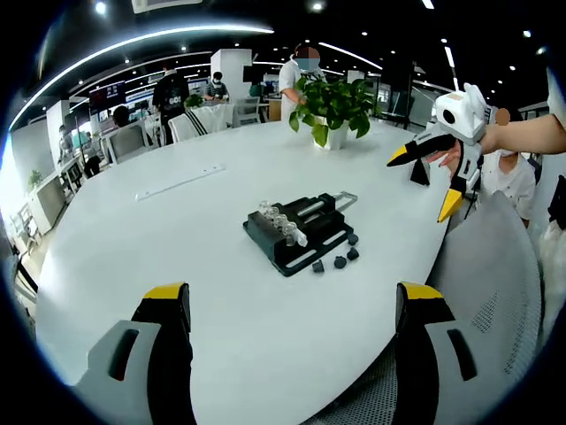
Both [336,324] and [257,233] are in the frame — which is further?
[257,233]

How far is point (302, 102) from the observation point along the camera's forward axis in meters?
0.681

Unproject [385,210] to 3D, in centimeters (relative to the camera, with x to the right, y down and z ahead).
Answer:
(21.5, 1.1, 38.2)

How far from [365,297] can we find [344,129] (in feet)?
2.141

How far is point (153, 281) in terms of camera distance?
0.217m

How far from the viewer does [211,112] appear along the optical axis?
1.003 m

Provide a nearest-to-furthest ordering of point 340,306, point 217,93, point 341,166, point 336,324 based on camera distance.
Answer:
point 336,324 → point 340,306 → point 341,166 → point 217,93

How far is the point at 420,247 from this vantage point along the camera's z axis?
11.10 inches

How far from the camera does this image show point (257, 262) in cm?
26.8

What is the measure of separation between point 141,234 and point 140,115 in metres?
5.268

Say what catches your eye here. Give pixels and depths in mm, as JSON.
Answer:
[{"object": "vise", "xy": [306, 235], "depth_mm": 277}, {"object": "stoppers", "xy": [340, 262], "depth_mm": 255}]

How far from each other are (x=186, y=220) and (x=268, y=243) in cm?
20.6

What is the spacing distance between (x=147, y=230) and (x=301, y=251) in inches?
12.73

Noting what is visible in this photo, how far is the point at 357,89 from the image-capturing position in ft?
1.849

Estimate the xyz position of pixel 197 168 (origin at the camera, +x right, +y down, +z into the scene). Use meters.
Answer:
(-0.305, -0.121, 0.561)

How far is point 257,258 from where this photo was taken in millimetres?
273

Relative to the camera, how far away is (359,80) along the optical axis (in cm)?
55.8

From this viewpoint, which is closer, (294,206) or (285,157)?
(294,206)
